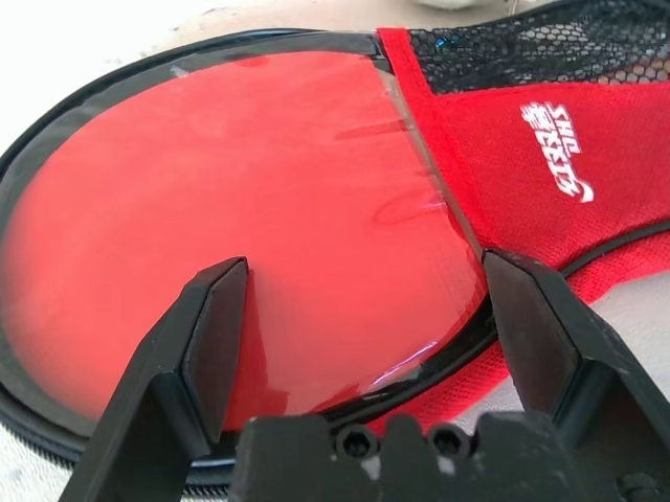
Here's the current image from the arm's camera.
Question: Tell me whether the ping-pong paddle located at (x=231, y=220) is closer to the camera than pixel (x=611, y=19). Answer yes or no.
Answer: Yes.

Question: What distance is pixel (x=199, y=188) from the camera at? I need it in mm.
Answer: 149mm.

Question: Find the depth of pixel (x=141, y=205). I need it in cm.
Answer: 14.6cm.

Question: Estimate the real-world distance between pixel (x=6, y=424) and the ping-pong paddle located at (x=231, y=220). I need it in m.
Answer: 0.083m.

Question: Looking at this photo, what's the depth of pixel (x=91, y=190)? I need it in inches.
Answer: 6.0in.

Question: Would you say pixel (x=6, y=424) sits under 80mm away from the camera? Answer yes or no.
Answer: No.

